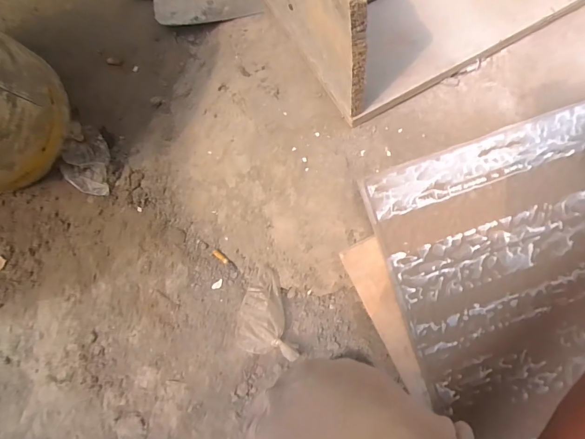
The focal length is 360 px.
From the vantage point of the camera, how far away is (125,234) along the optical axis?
2.030 feet

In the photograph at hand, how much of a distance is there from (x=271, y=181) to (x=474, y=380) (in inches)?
13.93

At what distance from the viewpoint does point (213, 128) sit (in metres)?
0.584

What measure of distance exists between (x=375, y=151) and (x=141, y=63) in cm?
46.5

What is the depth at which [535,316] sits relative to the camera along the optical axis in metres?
0.417

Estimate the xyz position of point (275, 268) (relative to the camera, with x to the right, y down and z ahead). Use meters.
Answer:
(-0.024, 0.073, 0.536)

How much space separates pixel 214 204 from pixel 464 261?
14.45 inches

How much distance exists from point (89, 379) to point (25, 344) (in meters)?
0.128

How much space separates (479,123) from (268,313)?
0.383 metres

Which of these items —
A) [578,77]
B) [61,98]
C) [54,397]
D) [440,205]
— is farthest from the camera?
[61,98]

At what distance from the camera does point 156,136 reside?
629 millimetres

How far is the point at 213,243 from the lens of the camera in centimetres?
57.7

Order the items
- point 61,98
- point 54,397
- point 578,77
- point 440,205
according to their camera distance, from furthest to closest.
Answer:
1. point 61,98
2. point 54,397
3. point 578,77
4. point 440,205

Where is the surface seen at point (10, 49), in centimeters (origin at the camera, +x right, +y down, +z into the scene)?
(-41.1, -24.8, 52.8)

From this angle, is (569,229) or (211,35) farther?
(211,35)

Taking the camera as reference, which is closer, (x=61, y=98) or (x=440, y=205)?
(x=440, y=205)

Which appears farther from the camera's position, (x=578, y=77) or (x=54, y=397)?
(x=54, y=397)

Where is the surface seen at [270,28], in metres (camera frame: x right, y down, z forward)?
(-0.035, -0.311, 0.589)

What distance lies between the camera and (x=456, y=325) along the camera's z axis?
415 millimetres

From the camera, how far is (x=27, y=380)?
1.916 feet

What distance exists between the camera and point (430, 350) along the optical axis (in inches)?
16.36

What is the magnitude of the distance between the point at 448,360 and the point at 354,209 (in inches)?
8.13

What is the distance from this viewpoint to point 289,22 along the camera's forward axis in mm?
521
